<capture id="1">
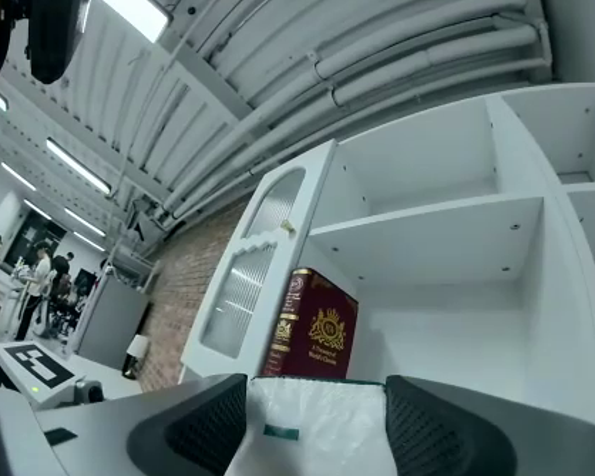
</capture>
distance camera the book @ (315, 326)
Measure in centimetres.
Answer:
about 32.5 centimetres
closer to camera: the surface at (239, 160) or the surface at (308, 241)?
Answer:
the surface at (308, 241)
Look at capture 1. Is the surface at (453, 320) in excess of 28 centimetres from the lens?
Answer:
yes
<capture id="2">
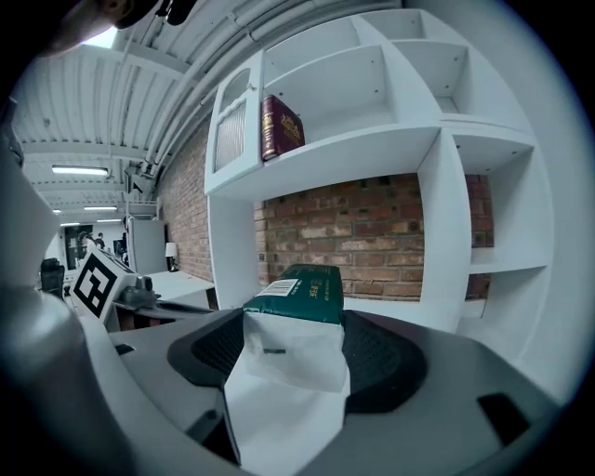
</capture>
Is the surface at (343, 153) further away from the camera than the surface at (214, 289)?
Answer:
no
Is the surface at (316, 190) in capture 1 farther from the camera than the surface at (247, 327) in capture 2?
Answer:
yes
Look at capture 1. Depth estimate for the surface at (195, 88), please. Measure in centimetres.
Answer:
about 136.4 centimetres
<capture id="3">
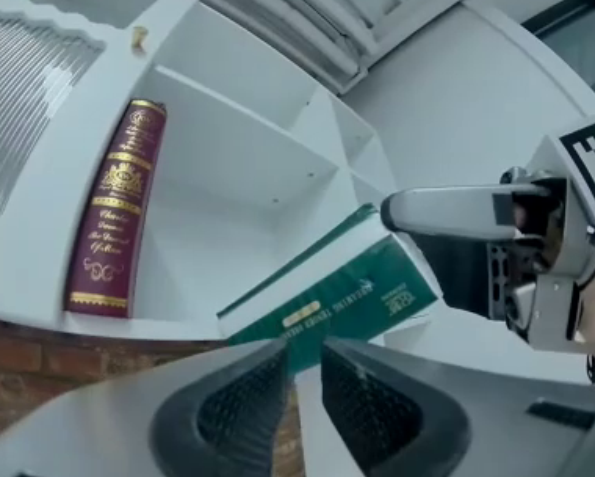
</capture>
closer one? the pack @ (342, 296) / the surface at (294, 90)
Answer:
the pack @ (342, 296)
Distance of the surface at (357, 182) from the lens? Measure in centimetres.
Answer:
about 54.7 centimetres
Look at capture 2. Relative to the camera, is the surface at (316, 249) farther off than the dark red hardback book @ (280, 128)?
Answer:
yes
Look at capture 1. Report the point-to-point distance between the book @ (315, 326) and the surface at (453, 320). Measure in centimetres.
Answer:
about 29.7 centimetres
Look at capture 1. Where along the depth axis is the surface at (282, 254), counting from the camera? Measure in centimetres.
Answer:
about 41.4 centimetres
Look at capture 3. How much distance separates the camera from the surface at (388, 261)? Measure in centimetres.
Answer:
about 13.3 centimetres
